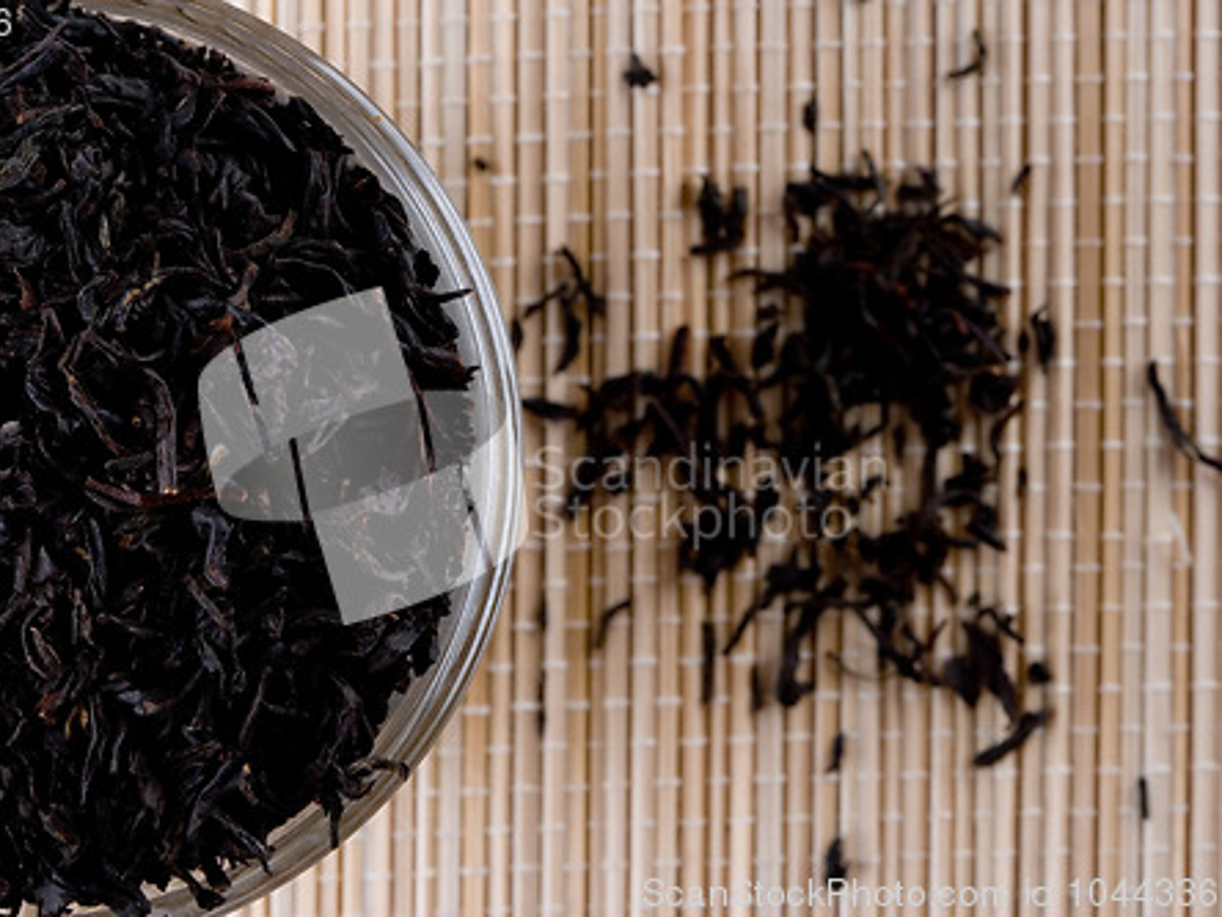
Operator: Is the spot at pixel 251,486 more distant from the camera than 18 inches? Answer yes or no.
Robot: No.
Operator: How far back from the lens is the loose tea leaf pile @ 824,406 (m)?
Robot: ~0.231 meters.
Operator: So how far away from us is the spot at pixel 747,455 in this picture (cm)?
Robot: ~23.3 centimeters.
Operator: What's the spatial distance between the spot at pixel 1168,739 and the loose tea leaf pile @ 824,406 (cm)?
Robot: ~5.7 centimeters.
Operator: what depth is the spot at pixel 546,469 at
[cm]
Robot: ~23.4 centimeters.
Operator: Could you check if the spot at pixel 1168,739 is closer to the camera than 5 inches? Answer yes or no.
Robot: No.
